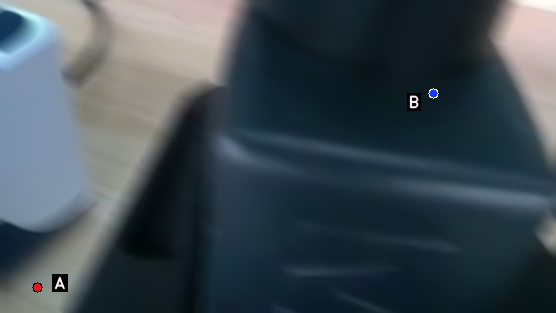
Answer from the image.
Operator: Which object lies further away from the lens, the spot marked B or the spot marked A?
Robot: The spot marked A
